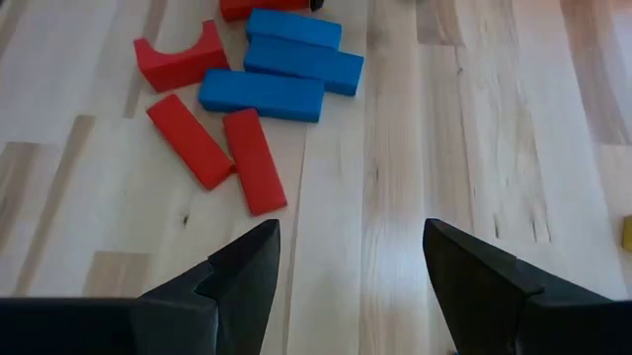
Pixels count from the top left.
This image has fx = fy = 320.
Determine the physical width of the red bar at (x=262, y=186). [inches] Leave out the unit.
1.0

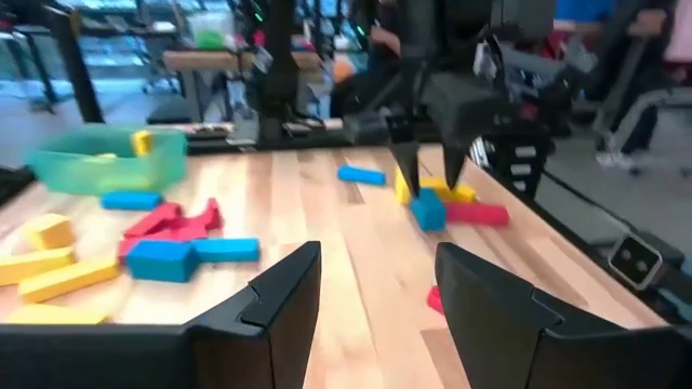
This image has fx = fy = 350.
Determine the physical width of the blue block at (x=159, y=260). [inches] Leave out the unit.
1.5

